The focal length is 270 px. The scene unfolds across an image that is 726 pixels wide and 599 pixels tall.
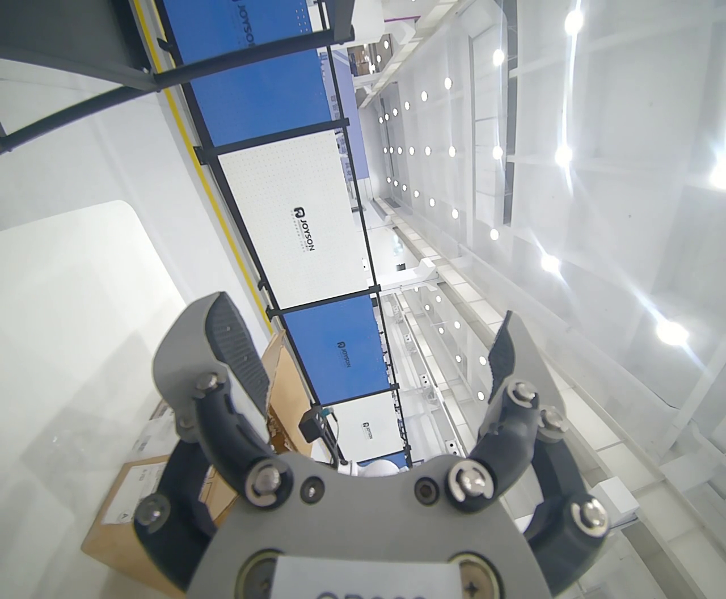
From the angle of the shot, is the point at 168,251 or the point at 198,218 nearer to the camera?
the point at 168,251

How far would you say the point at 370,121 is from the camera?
726.9cm

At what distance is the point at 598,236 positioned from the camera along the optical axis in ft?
10.766

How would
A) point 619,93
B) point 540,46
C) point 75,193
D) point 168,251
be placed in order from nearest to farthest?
point 75,193
point 168,251
point 619,93
point 540,46

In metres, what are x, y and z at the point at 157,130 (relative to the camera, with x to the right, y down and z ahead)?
(-1.396, -1.124, 1.691)

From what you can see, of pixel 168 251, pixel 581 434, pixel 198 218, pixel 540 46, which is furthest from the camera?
pixel 581 434

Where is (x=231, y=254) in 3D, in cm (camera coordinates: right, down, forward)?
(-124.6, -41.4, 243.0)

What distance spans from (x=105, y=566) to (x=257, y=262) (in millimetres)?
2649

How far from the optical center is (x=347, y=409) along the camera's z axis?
383.5cm

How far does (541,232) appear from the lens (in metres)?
4.103

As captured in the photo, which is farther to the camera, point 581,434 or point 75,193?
point 581,434

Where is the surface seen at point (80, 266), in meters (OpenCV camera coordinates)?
(-0.413, -0.048, 0.363)

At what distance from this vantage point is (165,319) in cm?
51.3

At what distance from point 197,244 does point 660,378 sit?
5.242 metres

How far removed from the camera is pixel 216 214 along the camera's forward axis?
2.305m

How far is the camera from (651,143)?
2.368 m

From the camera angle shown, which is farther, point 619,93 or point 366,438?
point 366,438

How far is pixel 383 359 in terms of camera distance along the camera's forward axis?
3485 millimetres

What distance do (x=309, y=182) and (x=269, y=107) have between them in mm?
633

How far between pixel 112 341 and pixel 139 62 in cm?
45.5

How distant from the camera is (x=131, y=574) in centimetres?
28.9

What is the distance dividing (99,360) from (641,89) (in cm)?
411.5

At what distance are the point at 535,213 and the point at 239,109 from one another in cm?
409.5
